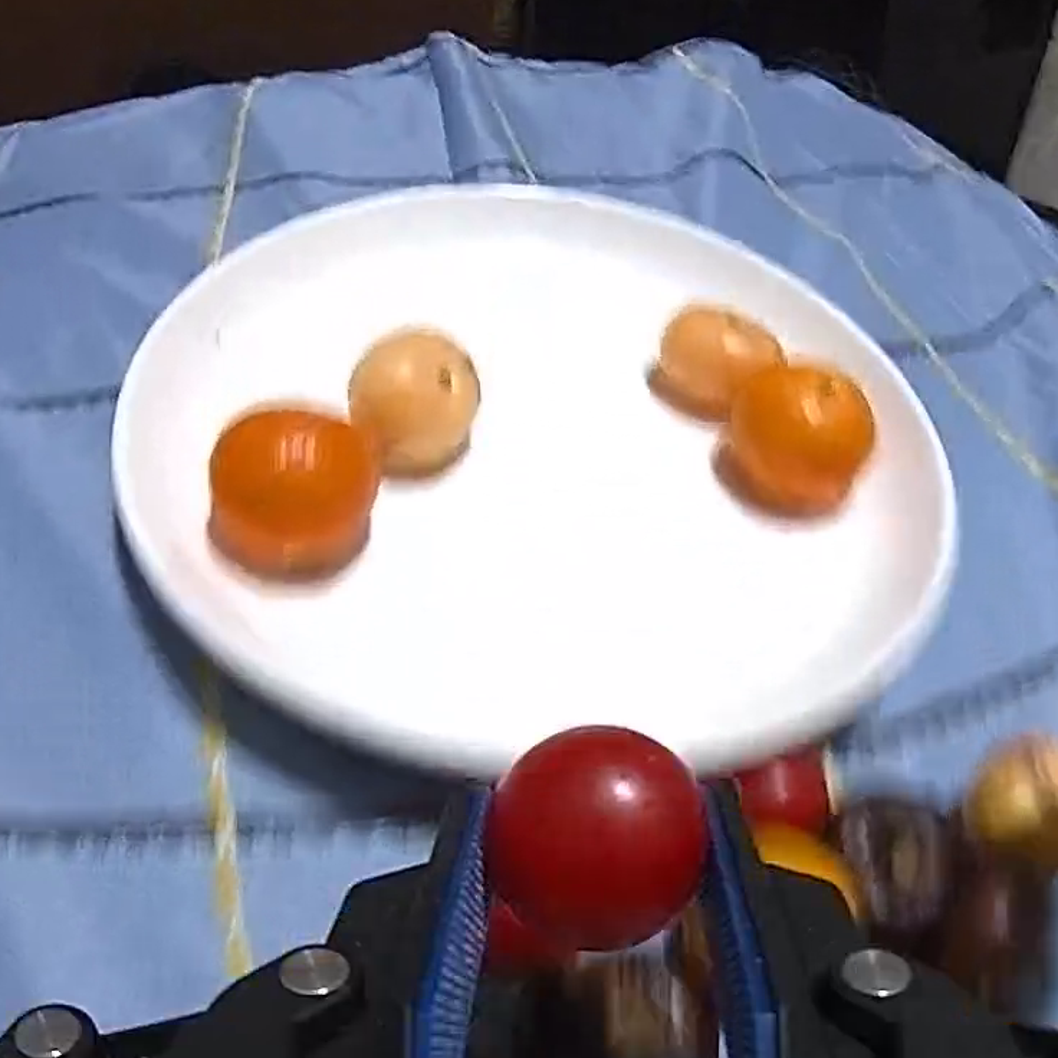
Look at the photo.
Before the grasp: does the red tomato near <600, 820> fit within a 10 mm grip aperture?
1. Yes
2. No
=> 2
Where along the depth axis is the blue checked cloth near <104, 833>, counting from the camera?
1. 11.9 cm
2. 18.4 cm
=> 2
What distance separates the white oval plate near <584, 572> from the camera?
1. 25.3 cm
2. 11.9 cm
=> 1
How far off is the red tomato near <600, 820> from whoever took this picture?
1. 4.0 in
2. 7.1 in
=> 1
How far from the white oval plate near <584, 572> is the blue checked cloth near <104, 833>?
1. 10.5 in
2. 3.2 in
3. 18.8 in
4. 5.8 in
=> 4
